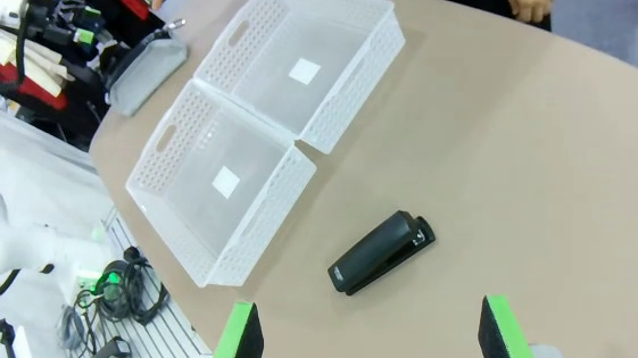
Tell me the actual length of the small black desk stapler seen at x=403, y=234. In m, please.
0.119 m.
